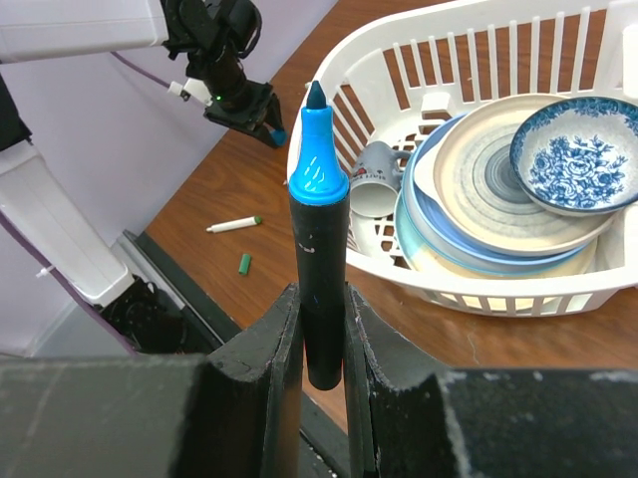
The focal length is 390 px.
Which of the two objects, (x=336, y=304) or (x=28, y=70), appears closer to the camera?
(x=336, y=304)

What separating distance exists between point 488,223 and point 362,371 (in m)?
0.37

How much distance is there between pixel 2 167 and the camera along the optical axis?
34.5 centimetres

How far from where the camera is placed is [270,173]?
2.202 feet

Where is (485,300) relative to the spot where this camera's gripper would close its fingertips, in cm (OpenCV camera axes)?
(14.5, 3.2, 20.2)

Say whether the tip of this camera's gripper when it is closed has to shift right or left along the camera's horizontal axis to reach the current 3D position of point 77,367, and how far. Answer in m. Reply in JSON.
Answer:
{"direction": "left", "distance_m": 0.020}

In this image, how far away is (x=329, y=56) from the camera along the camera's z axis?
47.3 centimetres

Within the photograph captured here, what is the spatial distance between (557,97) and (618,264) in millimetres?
199

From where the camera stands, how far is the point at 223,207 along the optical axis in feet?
2.24

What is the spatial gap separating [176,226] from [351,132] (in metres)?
0.38

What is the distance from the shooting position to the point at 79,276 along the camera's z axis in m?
0.43

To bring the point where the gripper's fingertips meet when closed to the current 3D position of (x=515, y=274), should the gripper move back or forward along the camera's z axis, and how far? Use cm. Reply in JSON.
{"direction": "forward", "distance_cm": 22.5}

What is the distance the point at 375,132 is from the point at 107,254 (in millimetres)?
386

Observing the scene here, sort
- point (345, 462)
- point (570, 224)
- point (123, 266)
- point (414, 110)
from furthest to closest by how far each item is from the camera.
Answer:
point (414, 110) > point (123, 266) > point (345, 462) > point (570, 224)

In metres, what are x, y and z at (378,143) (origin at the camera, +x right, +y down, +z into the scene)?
(0.069, -0.135, 0.522)

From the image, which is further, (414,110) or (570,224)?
(414,110)

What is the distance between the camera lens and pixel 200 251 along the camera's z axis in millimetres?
659

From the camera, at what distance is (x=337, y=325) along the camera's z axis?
0.12 meters

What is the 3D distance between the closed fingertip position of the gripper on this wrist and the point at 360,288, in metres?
0.36

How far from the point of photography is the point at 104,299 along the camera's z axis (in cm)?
45.5

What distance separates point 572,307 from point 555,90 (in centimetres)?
26.9

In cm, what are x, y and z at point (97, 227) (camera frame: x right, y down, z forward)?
(-42.9, -3.3, 72.7)

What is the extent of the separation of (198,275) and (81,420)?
0.64 m

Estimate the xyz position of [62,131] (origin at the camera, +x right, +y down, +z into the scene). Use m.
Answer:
(-0.422, -0.181, 0.618)

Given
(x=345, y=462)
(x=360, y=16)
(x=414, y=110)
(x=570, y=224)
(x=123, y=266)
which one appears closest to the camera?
(x=570, y=224)

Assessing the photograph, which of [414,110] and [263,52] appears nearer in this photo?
[414,110]

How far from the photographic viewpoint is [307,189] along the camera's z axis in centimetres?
9.7
